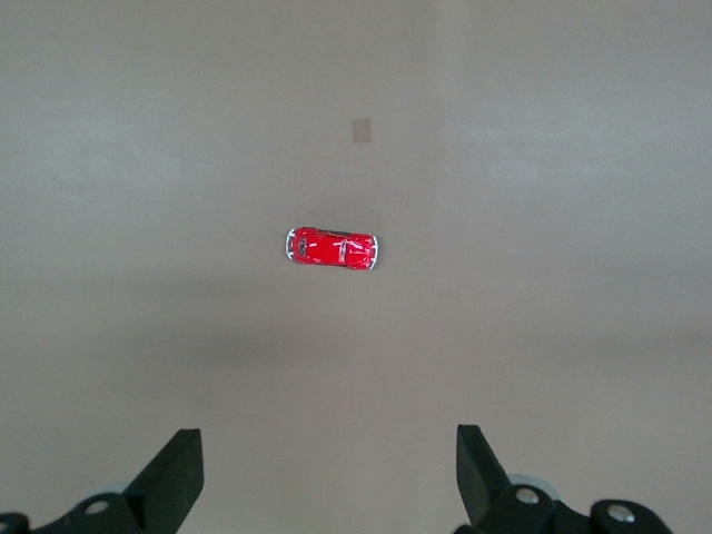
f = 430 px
From the lens, the toy car near (332, 248) is about 0.54 meters away.
From where the picture was taken, pixel (493, 272) is about 0.56 meters away.
The distance from the camera to pixel (320, 184) is 0.55 meters.
The actual distance between pixel (423, 290) and the toy car near (332, 248) is close to 0.13 meters.
